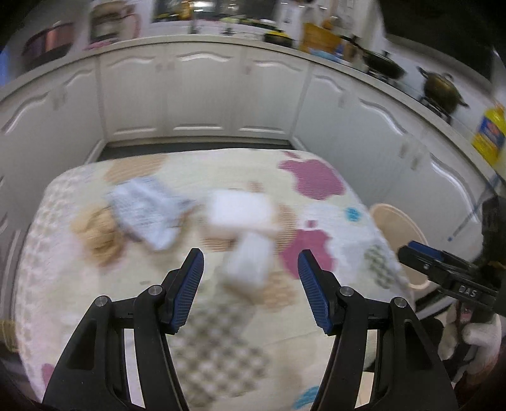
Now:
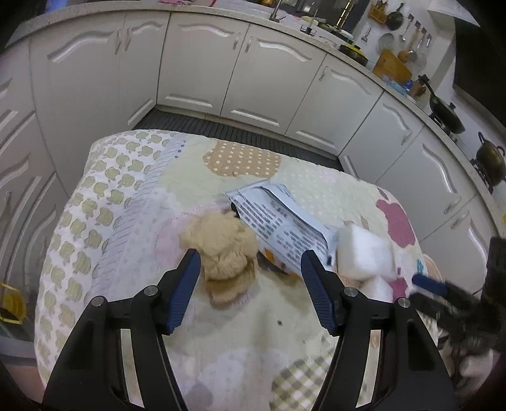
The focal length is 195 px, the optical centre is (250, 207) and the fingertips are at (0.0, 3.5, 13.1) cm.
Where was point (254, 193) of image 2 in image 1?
[120, 190]
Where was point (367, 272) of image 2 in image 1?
[229, 229]
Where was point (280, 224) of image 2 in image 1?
[133, 206]
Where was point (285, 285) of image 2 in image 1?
[146, 249]
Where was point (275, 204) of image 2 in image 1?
[131, 192]
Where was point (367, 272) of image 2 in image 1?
[229, 230]
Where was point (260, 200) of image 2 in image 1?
[123, 193]
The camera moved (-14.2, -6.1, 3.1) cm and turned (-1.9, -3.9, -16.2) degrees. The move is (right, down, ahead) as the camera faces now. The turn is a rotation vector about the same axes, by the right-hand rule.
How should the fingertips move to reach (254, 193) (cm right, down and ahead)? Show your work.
Match in image 1: (120, 190)
Lens distortion: too large to triangulate
Estimated depth ≈ 18.6 cm
Right of the camera = (x - centre x) · depth / focal length = (254 - 250) · 18.6 / 195 = 0.4 cm
Down from the camera = (y - centre y) · depth / focal length = (193 - 207) · 18.6 / 195 = -1.3 cm
Offset = (right, down, depth) - fingertips = (0.4, -1.3, 18.6) - (0.0, 3.5, 13.1) = (0.4, -4.8, 5.5) cm
If I closed now, would that point be between the fingertips? no
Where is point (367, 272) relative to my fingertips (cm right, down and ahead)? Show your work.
Match in image 1: (229, 229)
Lens distortion: too large to triangulate
Estimated depth ≈ 17.8 cm
Right of the camera ≈ 12.9 cm
Down from the camera ≈ 7.2 cm
Offset = (right, down, depth) - fingertips = (12.9, 7.2, 17.8) - (0.0, 3.5, 13.1) = (12.9, 3.7, 4.7) cm
If I closed now, would that point be between the fingertips? no
